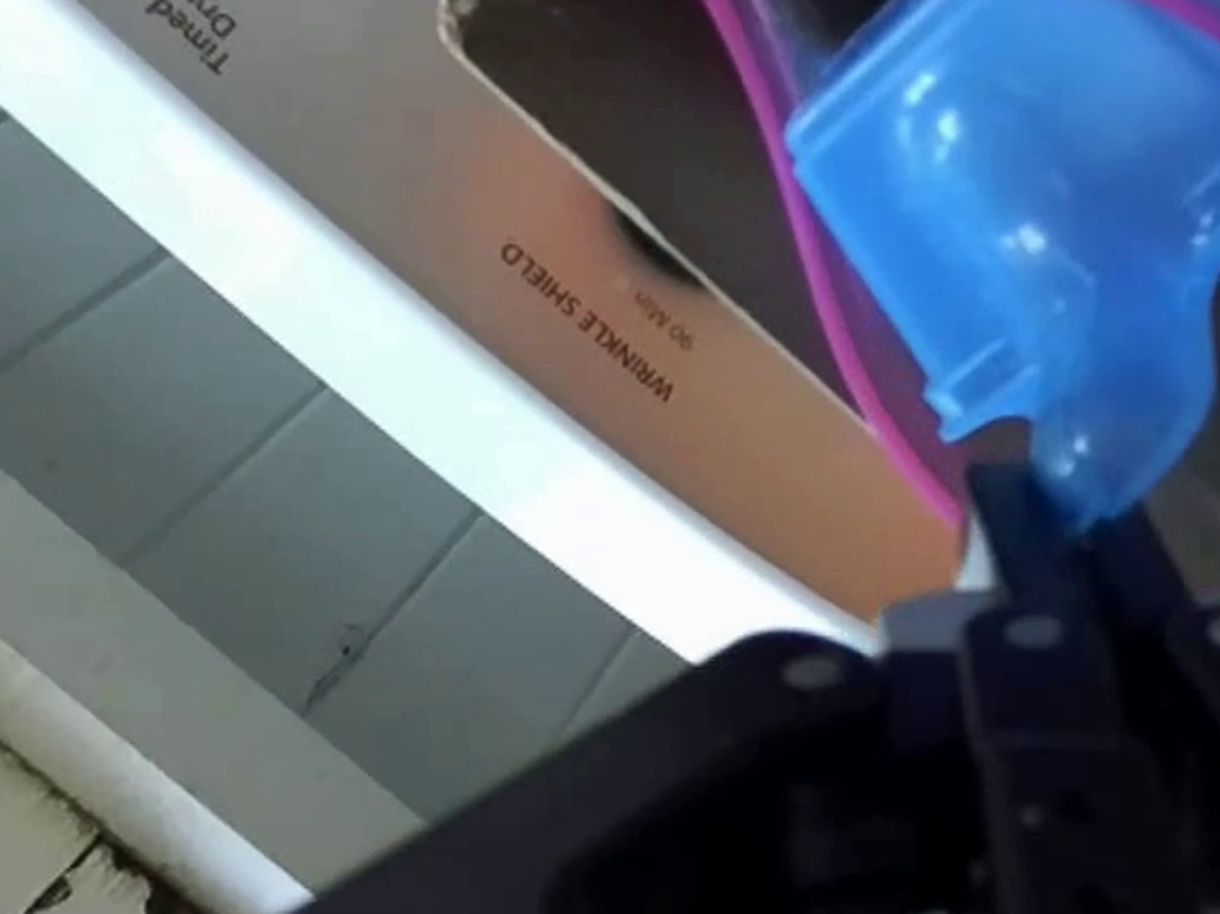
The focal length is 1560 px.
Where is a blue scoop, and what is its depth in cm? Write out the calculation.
Location: (1048, 141)
Opposite edges: (821, 89), (1210, 316)
Span in the image = sqrt((1210 - 821)^2 + (316 - 89)^2) = 450 px
True span: about 4.6 cm
Depth = focal length * true span / span in the image = 1560 * 4.6 / 450 = 15.9 cm
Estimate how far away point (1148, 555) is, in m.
0.146
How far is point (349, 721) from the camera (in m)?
0.584
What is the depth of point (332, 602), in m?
0.608
